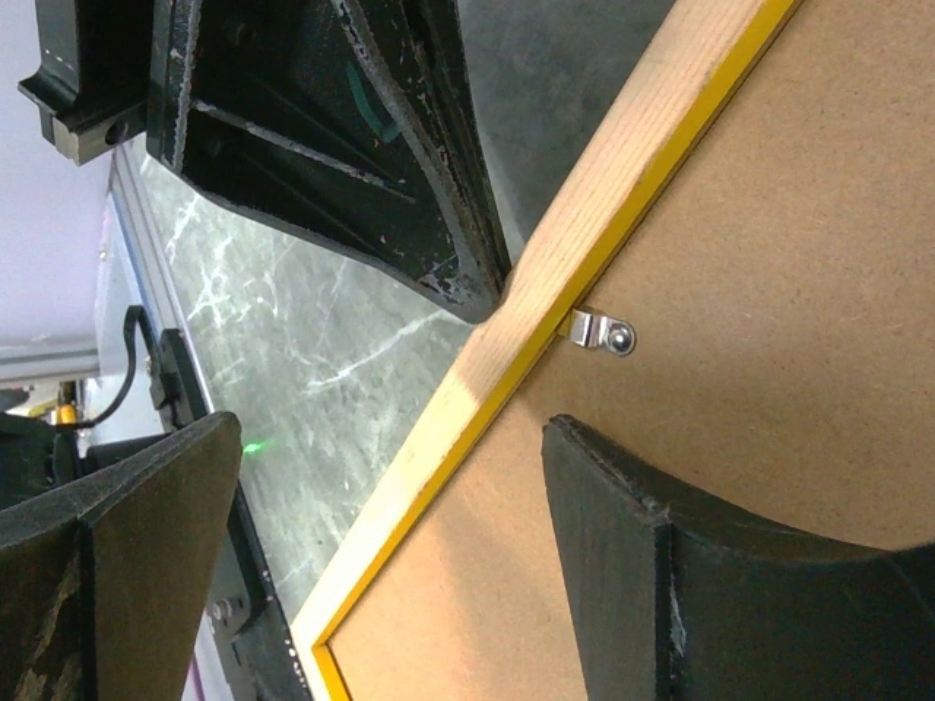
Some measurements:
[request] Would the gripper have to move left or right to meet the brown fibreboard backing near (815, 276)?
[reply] right
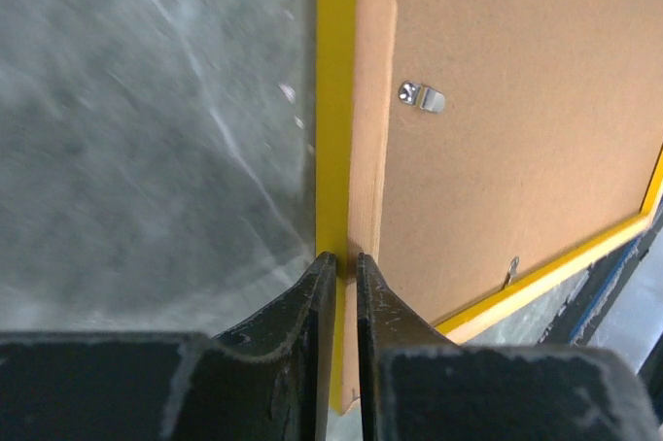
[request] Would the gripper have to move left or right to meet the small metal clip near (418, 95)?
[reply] right
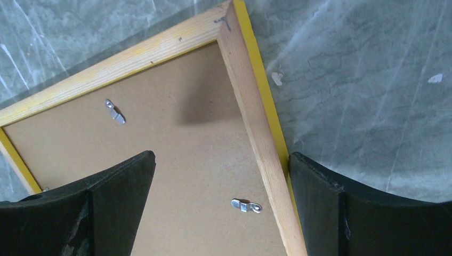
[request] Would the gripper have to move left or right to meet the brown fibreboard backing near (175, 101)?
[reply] left
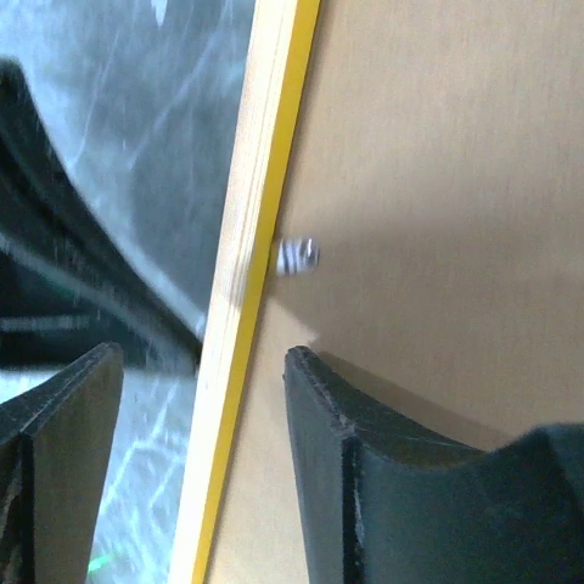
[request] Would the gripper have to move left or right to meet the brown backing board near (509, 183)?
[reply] right
